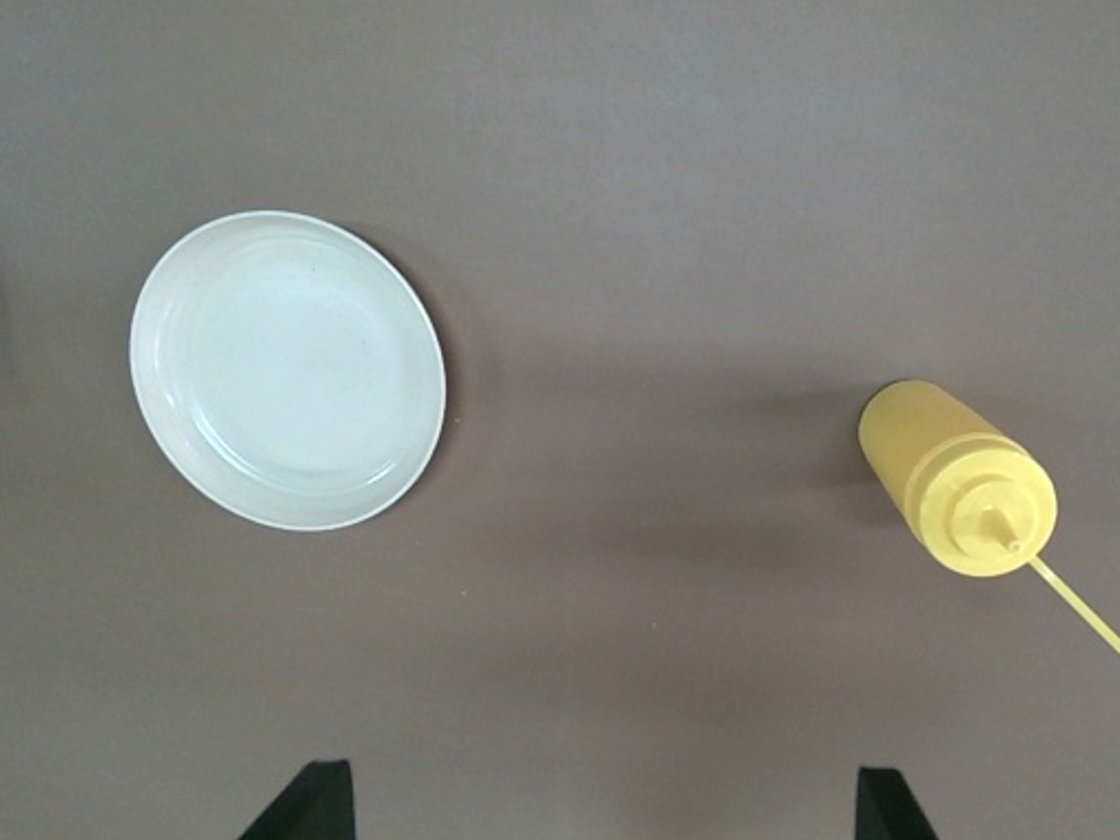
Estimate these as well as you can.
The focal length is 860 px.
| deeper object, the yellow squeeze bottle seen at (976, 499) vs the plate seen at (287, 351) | The plate. |
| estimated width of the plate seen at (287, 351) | 7.9 in. |
